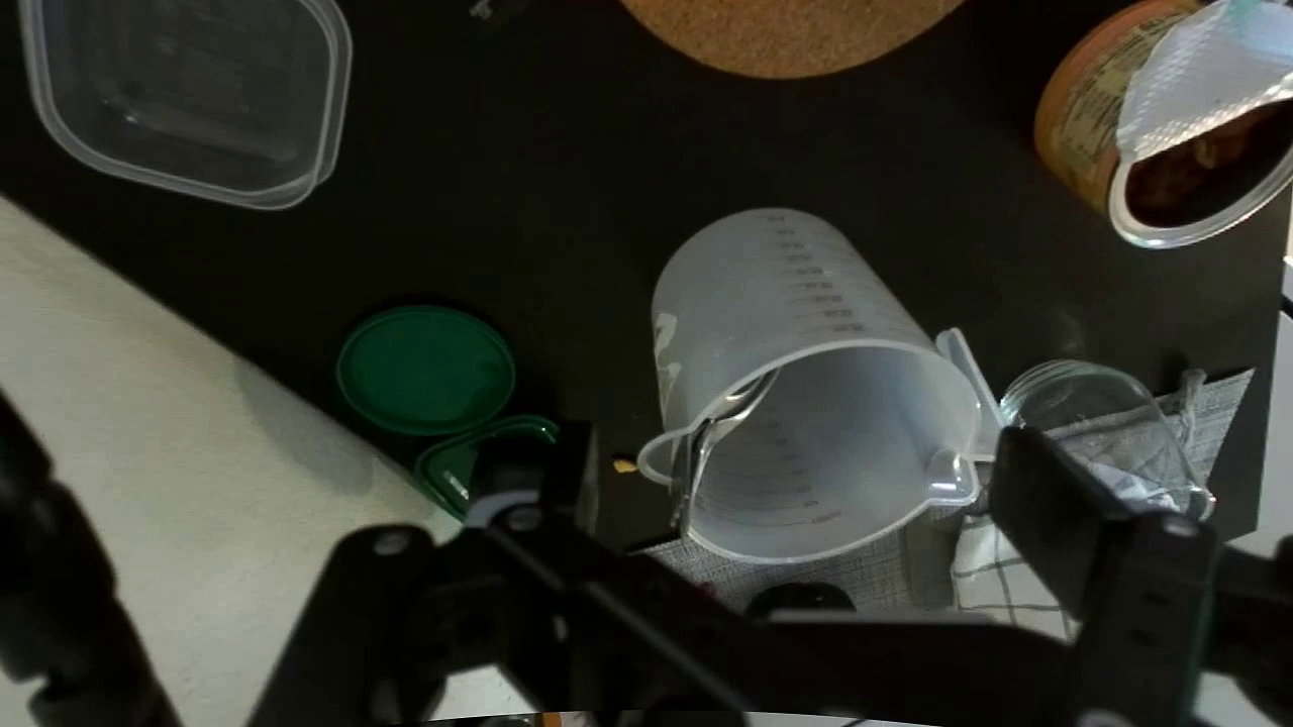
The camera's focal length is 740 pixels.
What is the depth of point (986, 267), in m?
0.384
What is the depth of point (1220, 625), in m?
0.112
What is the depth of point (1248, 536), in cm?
66.5
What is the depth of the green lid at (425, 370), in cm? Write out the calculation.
Actual span ~ 8.6 cm
Edge pixels: (336, 370), (514, 370)
Span in the image = 514 - 336 = 178 px
Distance = focal length * actual span / span in the image = 740 * 8.6 / 178 = 35.8 cm
